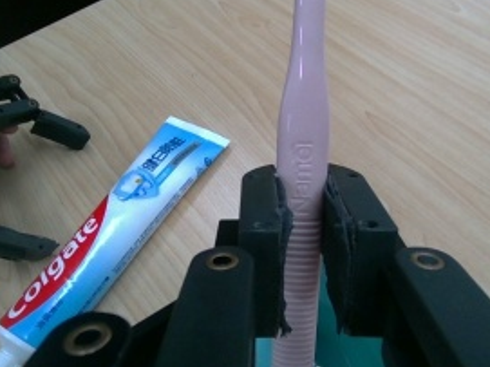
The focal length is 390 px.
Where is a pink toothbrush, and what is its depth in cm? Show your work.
Position in the image: (304, 114)
Opposite edges: (278, 173), (325, 175)
Size in pixels = √((325 - 278)² + (175 - 173)²) = 47 px
Real size ≈ 1.1 cm
Distance from the camera = focal length · real size / size in pixels = 390 · 1.1 / 47 = 9.1 cm
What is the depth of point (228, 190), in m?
0.295
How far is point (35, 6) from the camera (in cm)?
85.5
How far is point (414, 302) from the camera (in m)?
0.063
